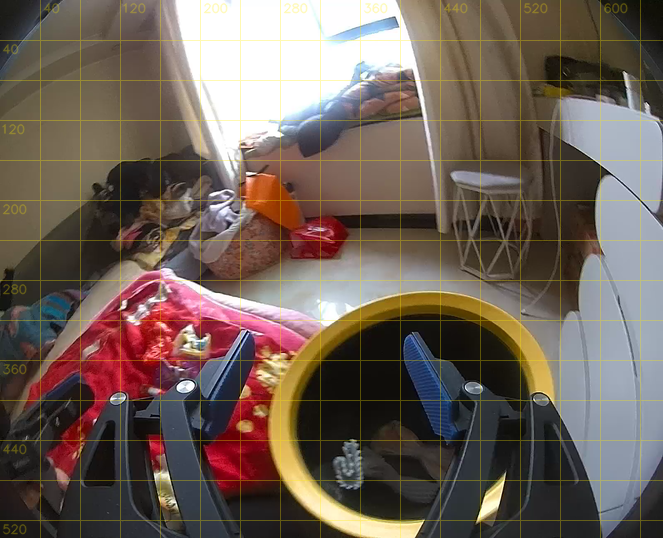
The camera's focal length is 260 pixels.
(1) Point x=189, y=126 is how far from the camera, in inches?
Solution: 59.2 inches.
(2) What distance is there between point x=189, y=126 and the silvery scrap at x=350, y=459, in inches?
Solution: 84.5 inches.
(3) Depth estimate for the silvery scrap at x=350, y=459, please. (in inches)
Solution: 8.5 inches.
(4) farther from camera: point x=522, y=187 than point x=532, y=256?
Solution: No.
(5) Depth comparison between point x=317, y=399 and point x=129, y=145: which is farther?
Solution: Point x=129, y=145.
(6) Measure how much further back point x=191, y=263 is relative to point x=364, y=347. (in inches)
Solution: 50.6 inches.
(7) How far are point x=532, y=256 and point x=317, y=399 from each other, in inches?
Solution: 46.5 inches.
